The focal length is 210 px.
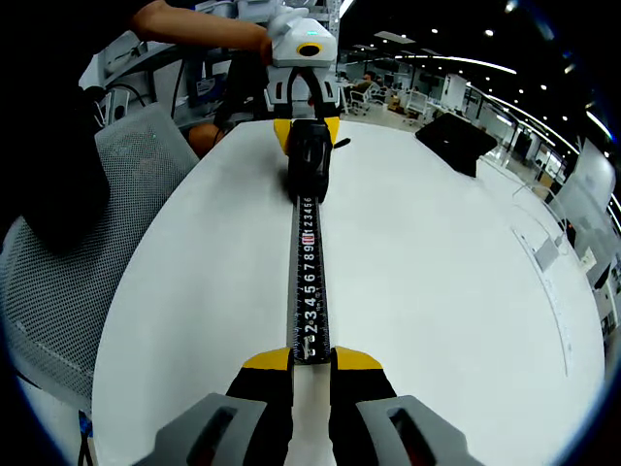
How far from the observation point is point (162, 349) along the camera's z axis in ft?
0.373

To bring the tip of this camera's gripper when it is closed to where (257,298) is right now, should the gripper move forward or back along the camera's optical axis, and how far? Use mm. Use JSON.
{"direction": "forward", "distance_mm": 29}

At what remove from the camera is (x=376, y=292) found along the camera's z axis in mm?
163

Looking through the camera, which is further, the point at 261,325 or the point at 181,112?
the point at 181,112

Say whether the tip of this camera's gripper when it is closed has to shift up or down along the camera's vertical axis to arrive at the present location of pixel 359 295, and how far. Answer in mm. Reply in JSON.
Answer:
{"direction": "up", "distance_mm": 22}

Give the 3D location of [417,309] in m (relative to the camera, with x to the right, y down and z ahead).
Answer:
(0.089, 0.053, 0.153)

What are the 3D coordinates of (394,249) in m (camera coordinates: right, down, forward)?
(0.082, 0.002, 0.196)

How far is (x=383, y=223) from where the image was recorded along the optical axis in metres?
0.220

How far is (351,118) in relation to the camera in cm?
304.1

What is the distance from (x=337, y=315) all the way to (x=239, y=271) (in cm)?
9.0

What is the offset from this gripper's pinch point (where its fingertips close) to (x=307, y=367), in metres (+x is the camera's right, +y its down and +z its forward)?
(-0.008, 0.017, -0.007)

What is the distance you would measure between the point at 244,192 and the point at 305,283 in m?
0.157

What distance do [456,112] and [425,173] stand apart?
533.7 centimetres

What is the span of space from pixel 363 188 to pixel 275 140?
0.236 m

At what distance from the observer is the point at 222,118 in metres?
0.861

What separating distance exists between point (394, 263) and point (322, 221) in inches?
3.35

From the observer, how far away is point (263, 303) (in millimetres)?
152

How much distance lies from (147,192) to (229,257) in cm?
20.9

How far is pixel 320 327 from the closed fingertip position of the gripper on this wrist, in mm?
9

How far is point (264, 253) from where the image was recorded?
18.3cm

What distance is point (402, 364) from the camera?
0.123 metres

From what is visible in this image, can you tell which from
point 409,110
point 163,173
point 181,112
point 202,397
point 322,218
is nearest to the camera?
point 202,397

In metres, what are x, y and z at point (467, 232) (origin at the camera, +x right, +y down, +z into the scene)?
(0.212, -0.020, 0.225)

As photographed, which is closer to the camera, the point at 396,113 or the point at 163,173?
the point at 163,173

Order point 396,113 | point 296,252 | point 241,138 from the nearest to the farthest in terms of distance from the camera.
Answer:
point 296,252 < point 241,138 < point 396,113

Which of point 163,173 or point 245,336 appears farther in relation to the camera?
point 163,173

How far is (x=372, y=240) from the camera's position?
0.663 feet
